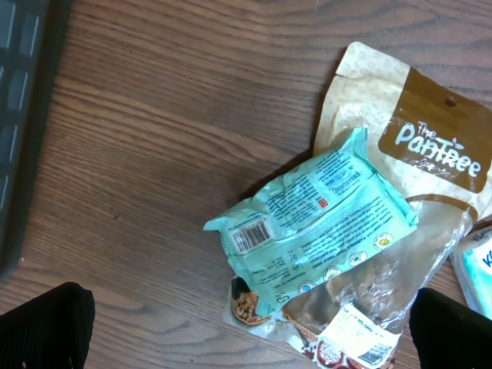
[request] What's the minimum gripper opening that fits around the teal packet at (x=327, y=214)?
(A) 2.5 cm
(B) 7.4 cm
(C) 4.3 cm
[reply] (B) 7.4 cm
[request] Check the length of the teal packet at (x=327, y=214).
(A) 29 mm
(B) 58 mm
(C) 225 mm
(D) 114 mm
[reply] (D) 114 mm
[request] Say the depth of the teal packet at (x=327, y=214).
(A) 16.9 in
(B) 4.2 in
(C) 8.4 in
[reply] (C) 8.4 in
